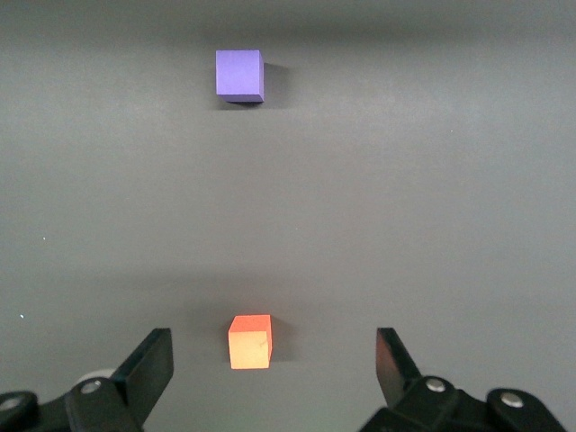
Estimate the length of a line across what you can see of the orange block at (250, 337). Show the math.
Actual size: about 8.4 cm
Endpoints: (250, 315), (250, 369)
Apparent size = 369 - 315 = 54 px
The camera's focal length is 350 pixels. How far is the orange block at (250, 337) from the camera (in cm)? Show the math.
Depth = focal length * actual size / apparent size = 350 * 8.4 / 54 = 54.4 cm
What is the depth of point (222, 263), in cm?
58.5
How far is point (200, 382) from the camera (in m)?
0.619
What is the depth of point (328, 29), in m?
0.526
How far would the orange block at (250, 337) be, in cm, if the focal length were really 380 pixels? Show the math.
Depth = focal length * actual size / apparent size = 380 * 8.4 / 54 = 59.1 cm
